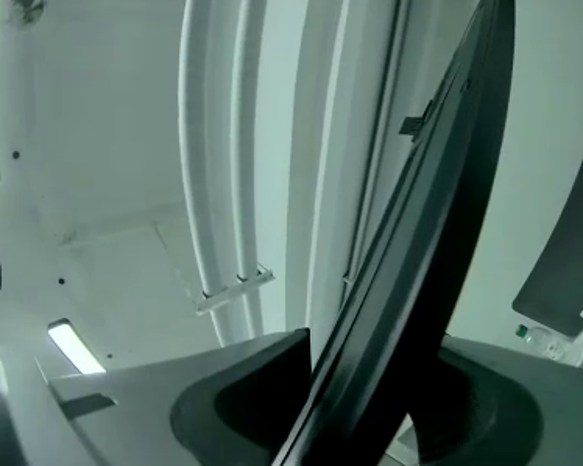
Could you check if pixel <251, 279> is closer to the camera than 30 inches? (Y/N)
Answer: N.
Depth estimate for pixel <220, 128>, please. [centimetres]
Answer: 95.3 centimetres.
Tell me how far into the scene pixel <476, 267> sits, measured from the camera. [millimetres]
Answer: 845 millimetres.
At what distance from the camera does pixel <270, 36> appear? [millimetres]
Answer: 877 millimetres.
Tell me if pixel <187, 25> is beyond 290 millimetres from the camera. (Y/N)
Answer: Y.
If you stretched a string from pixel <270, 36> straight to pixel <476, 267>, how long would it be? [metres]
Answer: 1.411 metres.
